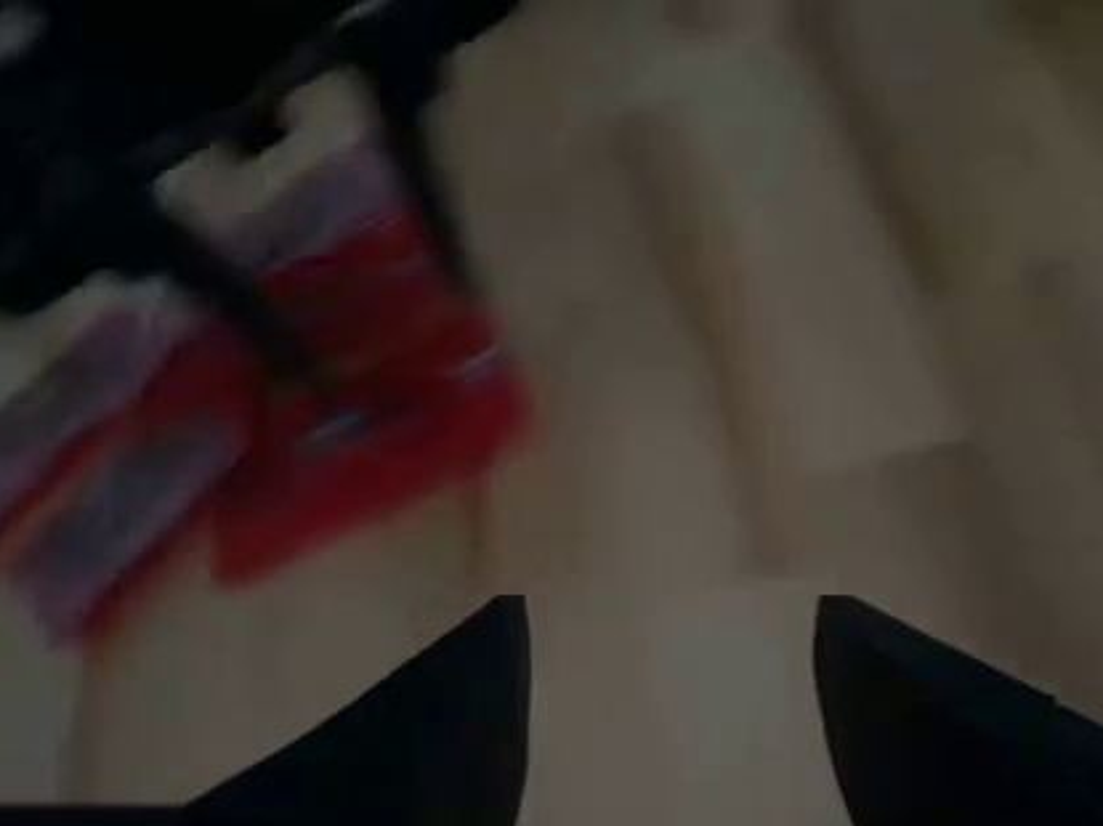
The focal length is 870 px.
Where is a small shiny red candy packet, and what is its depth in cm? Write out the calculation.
Location: (118, 529)
Edges: (38, 614), (217, 418)
Size in the image = sqrt((217 - 38)**2 + (614 - 418)**2) = 265 px
Physical size ~ 8.8 cm
Depth = focal length * physical size / size in the image = 870 * 8.8 / 265 = 28.9 cm
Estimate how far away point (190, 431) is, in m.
0.310
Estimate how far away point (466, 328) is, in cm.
29.9
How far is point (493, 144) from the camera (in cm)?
35.1
